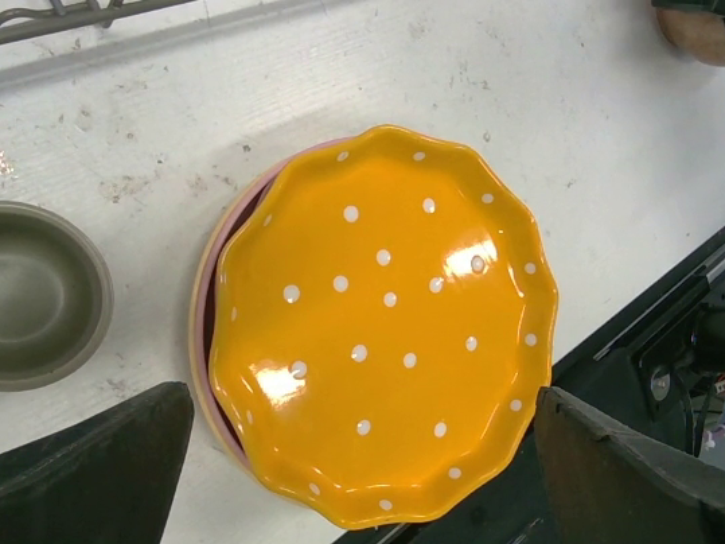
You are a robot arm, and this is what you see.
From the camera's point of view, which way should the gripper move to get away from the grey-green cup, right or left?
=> right
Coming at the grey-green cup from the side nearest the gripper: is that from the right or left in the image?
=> right
